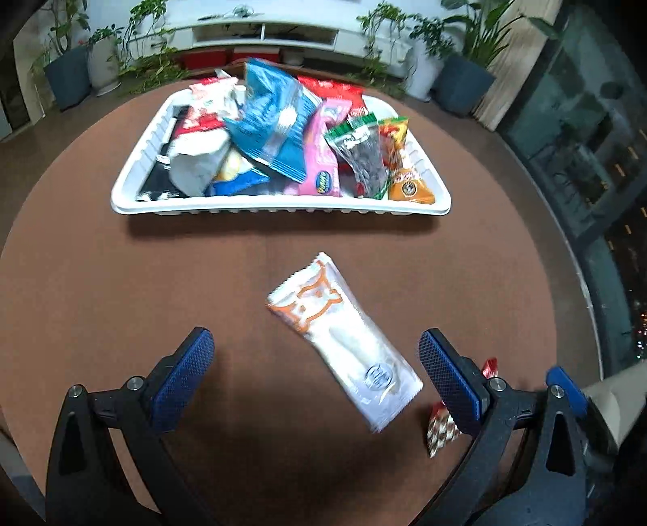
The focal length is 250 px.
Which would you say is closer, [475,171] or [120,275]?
[120,275]

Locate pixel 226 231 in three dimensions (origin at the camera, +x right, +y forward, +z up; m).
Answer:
(-0.058, 0.154, 0.018)

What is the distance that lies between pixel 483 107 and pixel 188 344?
2.320 meters

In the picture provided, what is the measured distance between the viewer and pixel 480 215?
22.5 centimetres

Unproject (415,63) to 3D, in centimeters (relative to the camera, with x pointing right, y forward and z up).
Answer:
(66.6, 119.3, 131.8)

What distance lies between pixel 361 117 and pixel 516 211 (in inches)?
10.19

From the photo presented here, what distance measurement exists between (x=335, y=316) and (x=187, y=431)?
0.104m

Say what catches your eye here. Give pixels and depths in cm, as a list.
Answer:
- blue bag (271,121): 14.1 cm
- white tray (279,202): 14.4 cm
- brown bench (121,283): 12.1 cm

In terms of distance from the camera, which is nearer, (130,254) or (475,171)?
(130,254)

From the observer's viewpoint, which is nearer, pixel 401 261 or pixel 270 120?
pixel 270 120

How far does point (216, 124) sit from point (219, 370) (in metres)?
0.153

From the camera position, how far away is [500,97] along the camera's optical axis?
1240mm

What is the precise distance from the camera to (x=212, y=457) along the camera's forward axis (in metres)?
0.089

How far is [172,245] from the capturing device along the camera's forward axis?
0.463 ft

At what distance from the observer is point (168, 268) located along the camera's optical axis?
13.3 cm

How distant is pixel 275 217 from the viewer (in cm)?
16.7

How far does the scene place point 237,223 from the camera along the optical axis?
15.9 centimetres

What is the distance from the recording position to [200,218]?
0.155 meters
